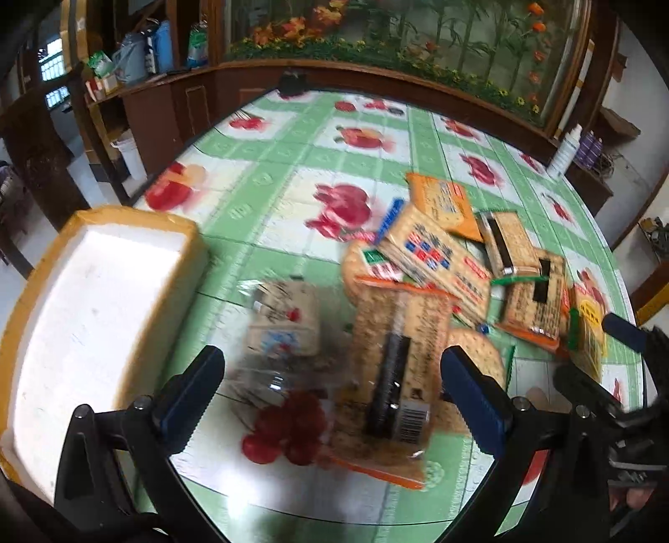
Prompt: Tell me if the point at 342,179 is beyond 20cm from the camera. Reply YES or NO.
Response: YES.

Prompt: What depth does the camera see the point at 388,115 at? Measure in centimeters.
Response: About 43.2cm.

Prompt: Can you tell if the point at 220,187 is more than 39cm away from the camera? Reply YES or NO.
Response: NO.

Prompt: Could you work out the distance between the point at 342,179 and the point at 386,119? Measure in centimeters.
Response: About 24.9cm.

